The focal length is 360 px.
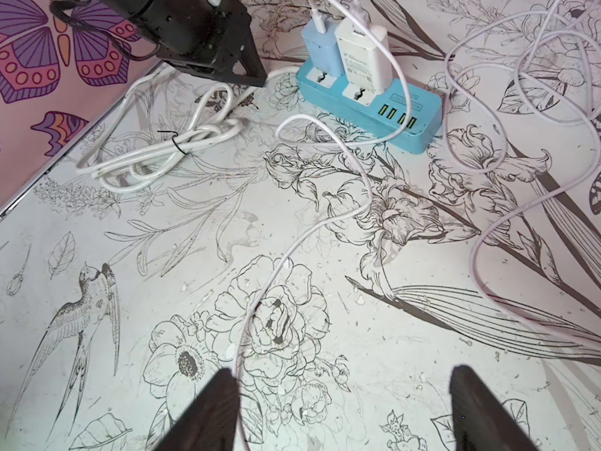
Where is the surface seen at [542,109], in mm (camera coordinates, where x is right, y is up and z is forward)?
(231, 103, 309)

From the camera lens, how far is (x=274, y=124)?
0.407 m

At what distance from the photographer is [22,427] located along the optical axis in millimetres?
381

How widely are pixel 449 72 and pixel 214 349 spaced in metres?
0.344

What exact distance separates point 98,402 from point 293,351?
0.186m

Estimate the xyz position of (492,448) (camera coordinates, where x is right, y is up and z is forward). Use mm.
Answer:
(38, -40, 70)

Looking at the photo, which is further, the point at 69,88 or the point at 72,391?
the point at 69,88

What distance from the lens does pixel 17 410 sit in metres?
0.390

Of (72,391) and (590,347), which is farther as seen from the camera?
(72,391)

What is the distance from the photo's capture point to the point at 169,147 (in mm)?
444

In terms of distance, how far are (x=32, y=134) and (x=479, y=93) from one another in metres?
0.592

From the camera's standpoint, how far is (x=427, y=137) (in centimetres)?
32.3

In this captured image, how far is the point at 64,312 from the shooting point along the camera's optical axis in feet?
1.348

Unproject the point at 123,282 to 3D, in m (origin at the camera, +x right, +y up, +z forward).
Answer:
(-0.178, -0.051, 0.400)

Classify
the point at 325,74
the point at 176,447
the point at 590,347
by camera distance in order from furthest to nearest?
the point at 325,74 → the point at 590,347 → the point at 176,447

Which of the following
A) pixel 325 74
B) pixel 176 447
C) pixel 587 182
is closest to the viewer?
pixel 176 447

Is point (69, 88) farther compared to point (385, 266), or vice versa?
point (69, 88)

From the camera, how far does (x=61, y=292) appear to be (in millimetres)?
422

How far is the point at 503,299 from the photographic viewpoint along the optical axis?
0.272m

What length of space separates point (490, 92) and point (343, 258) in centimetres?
21.5

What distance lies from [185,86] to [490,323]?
1.424 ft

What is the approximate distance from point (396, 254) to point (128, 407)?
0.265 meters

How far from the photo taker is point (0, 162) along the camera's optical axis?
0.540 metres
